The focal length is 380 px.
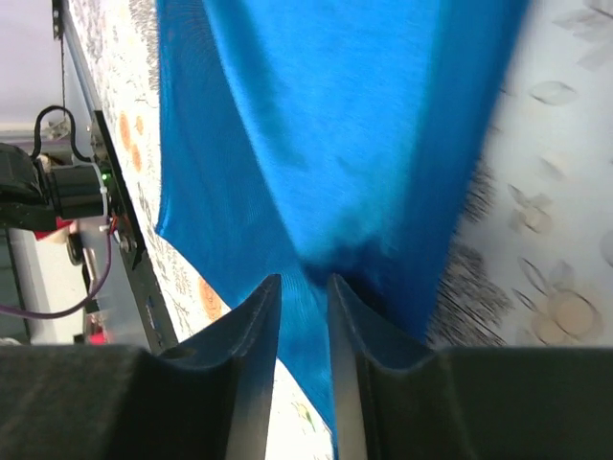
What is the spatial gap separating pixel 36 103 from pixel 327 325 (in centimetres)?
75.8

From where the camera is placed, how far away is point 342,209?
14.4cm

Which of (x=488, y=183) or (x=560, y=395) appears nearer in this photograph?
(x=560, y=395)

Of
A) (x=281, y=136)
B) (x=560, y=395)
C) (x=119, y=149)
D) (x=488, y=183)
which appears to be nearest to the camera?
(x=560, y=395)

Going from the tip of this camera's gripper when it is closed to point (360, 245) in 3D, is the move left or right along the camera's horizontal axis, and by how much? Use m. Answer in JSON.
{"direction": "right", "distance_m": 0.021}

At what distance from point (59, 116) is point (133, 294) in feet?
1.442

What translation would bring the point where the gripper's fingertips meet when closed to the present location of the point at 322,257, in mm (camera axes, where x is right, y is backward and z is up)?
(8, -7, 10)

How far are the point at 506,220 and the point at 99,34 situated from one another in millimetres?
453

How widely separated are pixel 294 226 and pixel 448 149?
0.256 ft

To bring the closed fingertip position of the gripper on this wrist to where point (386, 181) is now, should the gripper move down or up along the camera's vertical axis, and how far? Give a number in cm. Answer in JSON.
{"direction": "up", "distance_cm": 3.7}

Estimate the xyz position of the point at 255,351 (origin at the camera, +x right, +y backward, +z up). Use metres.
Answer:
(-0.012, -0.090, -0.028)

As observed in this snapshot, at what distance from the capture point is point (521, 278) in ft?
0.321

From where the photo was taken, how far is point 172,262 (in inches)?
12.92

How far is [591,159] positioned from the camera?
0.268 ft

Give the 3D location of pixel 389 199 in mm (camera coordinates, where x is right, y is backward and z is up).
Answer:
(28, -126, 11)

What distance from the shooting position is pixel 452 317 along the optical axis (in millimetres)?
116

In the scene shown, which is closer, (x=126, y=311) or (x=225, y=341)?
(x=225, y=341)

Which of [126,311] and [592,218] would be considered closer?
[592,218]

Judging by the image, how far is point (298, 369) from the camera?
0.182 meters

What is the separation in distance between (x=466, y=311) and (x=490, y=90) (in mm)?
62

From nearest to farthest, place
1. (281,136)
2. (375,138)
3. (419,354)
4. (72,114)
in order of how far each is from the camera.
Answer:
(419,354)
(375,138)
(281,136)
(72,114)

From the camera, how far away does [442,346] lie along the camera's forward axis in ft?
0.397

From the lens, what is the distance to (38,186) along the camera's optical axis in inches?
15.47

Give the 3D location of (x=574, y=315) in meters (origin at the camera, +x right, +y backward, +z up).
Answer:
(0.064, -0.090, -0.020)

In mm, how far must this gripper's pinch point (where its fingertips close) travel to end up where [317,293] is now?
18

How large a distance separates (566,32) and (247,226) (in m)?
0.159

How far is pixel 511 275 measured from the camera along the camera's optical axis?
10.0 centimetres
